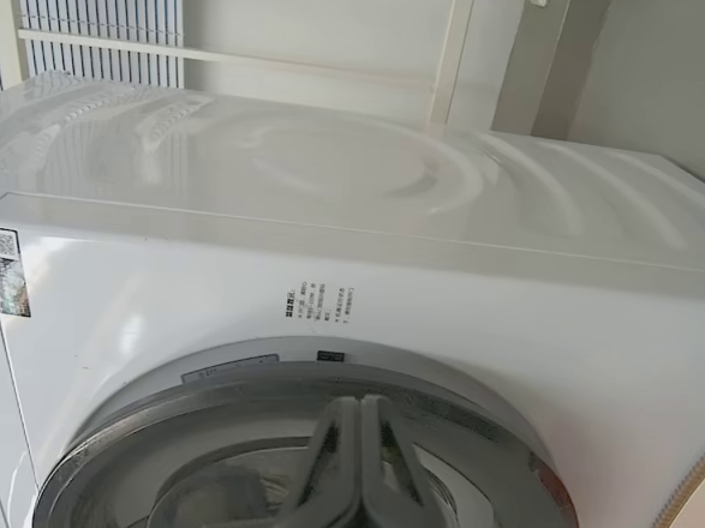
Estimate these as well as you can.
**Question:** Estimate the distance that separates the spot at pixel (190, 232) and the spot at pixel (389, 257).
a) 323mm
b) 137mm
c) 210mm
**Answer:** b) 137mm

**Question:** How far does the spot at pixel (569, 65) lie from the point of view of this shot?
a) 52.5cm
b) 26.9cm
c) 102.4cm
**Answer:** c) 102.4cm

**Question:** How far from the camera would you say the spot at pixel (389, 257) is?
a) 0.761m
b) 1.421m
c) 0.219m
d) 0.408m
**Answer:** d) 0.408m

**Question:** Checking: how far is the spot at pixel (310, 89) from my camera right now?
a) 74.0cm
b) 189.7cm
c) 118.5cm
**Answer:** c) 118.5cm

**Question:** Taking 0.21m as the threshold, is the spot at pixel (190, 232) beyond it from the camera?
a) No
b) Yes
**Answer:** b) Yes

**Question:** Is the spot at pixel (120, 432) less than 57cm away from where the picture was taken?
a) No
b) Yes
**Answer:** b) Yes

